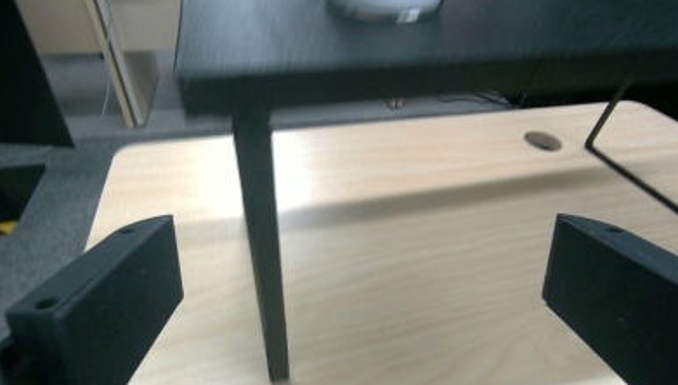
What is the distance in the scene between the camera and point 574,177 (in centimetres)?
51.2

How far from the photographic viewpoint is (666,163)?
1.843 ft

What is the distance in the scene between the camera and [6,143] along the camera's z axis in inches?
43.68

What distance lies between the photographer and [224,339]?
0.297 meters

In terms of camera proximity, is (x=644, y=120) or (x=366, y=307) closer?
(x=366, y=307)

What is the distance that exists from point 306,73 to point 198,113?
0.041 metres

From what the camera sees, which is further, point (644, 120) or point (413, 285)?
point (644, 120)

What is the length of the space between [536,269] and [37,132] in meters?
1.331

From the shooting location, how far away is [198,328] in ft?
0.993

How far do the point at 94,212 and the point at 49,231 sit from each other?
0.408ft

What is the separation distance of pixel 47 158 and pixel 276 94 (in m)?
1.545

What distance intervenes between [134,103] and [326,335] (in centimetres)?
147.5

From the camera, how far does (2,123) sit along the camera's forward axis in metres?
1.071

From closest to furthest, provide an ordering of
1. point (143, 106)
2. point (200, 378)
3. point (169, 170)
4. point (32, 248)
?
point (200, 378) → point (169, 170) → point (32, 248) → point (143, 106)

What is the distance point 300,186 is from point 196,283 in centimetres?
16.2

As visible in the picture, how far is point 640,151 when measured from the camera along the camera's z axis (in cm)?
58.2

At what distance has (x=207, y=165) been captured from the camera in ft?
1.526

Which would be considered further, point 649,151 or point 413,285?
point 649,151

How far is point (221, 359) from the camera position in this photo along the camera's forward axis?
0.933 ft

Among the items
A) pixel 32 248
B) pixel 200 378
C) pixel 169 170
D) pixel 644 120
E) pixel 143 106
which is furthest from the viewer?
pixel 143 106

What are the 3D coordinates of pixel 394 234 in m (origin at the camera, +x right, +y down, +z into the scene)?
(0.058, 0.045, 0.397)

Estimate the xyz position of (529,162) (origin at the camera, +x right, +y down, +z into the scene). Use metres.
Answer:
(0.266, -0.042, 0.531)

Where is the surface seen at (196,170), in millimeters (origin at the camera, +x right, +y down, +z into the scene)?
(-174, -26, 455)
